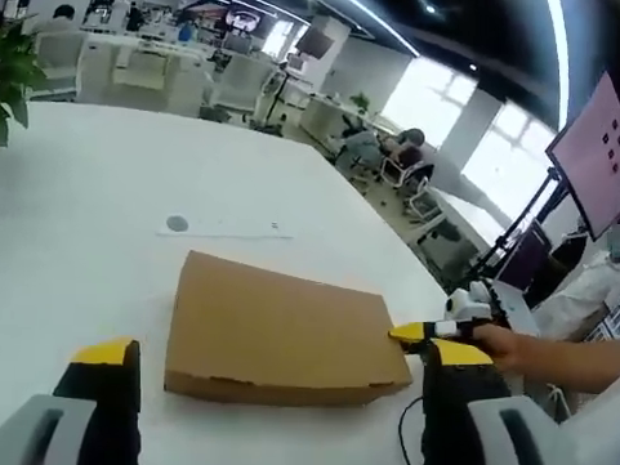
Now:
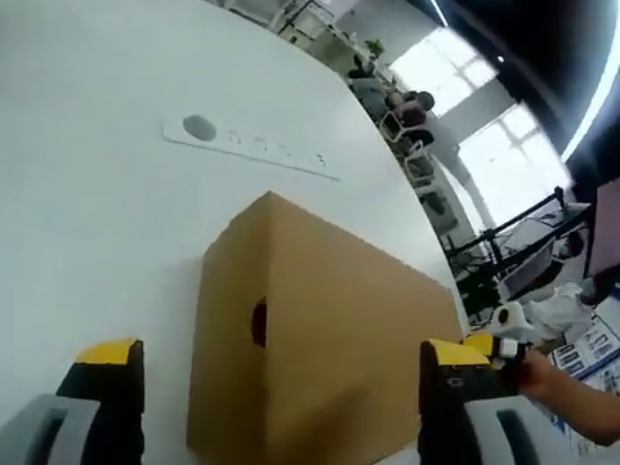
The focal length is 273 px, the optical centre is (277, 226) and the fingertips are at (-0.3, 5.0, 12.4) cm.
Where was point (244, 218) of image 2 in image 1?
[183, 273]
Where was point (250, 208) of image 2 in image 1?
[185, 265]
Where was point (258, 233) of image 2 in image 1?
[191, 280]
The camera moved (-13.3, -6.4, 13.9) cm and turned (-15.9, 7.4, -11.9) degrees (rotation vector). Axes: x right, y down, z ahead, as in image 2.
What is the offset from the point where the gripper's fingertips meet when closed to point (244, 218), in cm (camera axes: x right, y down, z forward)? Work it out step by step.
Same point in image 1: (183, 273)
Lens distortion: too large to triangulate
Depth ≈ 16.6 cm
Right of the camera = (x - centre x) * depth / focal length = (244 - 277) * 16.6 / 273 = -2.0 cm
Down from the camera = (y - centre y) * depth / focal length = (218 - 226) * 16.6 / 273 = -0.5 cm
From the fingertips = (right, down, depth) - fingertips = (-2.0, -0.5, 16.6) - (-0.3, 5.0, 12.4) = (-1.7, -5.5, 4.2) cm
If I closed now, would that point be between the fingertips? no
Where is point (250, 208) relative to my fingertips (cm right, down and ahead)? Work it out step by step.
Same point in image 1: (185, 265)
Lens distortion: small
With the camera's turn undone = (185, 265) rotated by (15.9, -7.4, 11.9) degrees = (144, 164)
Shift in x = 144 - 250 = -106 px
Pixels from centre = 144 - 277 = -133 px
Depth = (focal length * move right - pixels from centre * move ahead) / shift = (273 * (-13.3) - (-133) * 13.9) / (-106) = (-3630.9 - (-1848.7)) / (-106) = -1782.2 / (-106) = 16.8 cm
Right of the camera = (x - centre x) * depth / focal length = (250 - 277) * 16.8 / 273 = -1.7 cm
Down from the camera = (y - centre y) * depth / focal length = (208 - 226) * 16.8 / 273 = -1.1 cm
From the fingertips = (right, down, depth) - fingertips = (-1.7, -1.1, 16.8) - (-0.3, 5.0, 12.4) = (-1.4, -6.1, 4.4) cm
If I closed now, would that point be between the fingertips? no
